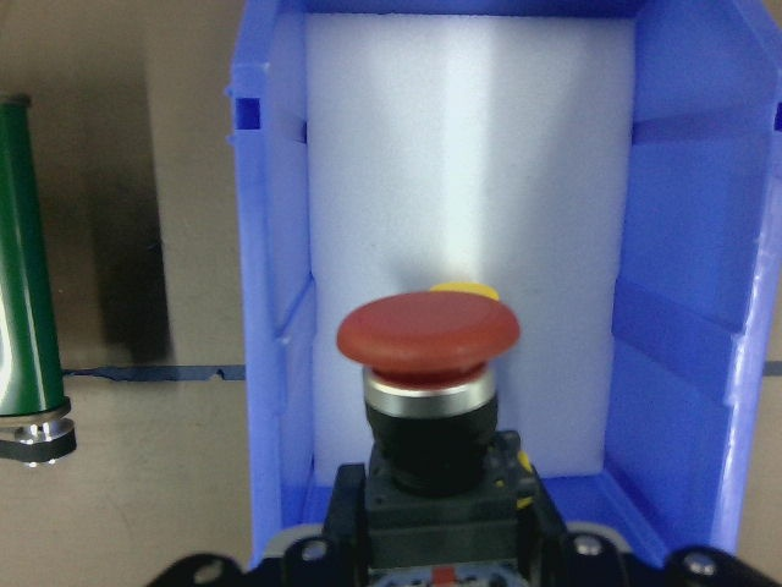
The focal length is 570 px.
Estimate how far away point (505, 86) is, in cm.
29.4
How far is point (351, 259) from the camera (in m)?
0.309
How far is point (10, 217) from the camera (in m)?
0.268
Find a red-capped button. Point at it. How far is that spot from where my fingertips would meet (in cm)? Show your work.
Where the fingertips would meet: at (435, 498), depth: about 16.0 cm
Red-capped button: at (424, 336), depth: about 13.7 cm
Ahead = object depth - fingertip depth = 13.7 - 16.0 = -2.3 cm
Right of the fingertips: about -0.4 cm
Down from the fingertips: about -4.7 cm
Straight-line distance = sqrt(ahead^2 + right^2 + down^2) = sqrt((-2.3)^2 + (-0.4)^2 + (-4.7)^2) = 5.2 cm
